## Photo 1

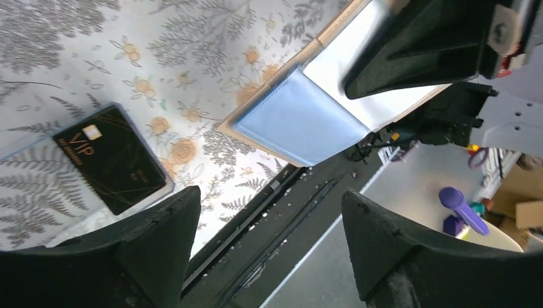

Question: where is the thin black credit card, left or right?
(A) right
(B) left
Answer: B

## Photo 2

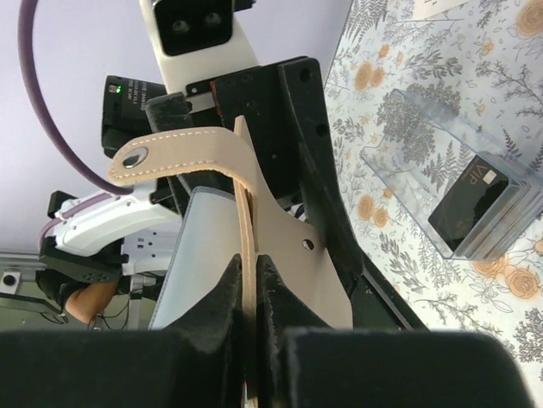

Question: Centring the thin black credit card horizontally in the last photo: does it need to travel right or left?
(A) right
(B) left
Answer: B

